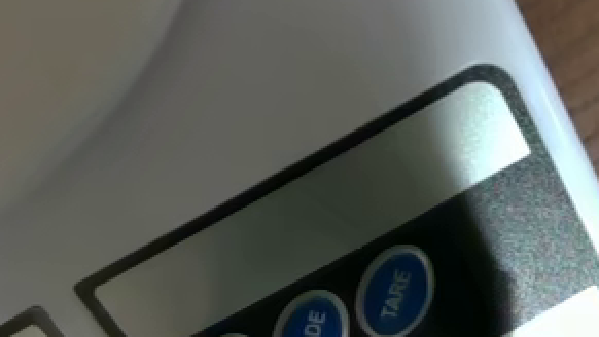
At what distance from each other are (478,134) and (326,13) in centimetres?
2.7

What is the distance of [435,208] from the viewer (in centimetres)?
9.5

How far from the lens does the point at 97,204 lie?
96 millimetres

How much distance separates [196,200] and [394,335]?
3.6 cm

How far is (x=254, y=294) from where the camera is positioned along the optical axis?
0.324ft

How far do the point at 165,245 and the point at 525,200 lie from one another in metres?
0.052

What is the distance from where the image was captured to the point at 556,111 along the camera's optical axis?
0.300 ft

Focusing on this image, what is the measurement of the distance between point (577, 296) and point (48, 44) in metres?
0.082

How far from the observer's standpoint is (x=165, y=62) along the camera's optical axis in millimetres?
92

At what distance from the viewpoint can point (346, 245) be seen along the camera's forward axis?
0.317 feet

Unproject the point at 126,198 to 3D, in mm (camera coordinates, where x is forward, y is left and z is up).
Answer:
(96, 24, -4)

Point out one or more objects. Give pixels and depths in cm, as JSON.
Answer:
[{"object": "scale", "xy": [15, 58], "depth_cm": 8.6}]

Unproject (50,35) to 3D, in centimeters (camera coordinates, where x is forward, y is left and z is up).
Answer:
(8.5, 3.0, 1.6)

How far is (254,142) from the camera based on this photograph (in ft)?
0.307

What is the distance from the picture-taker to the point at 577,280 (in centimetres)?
9.8
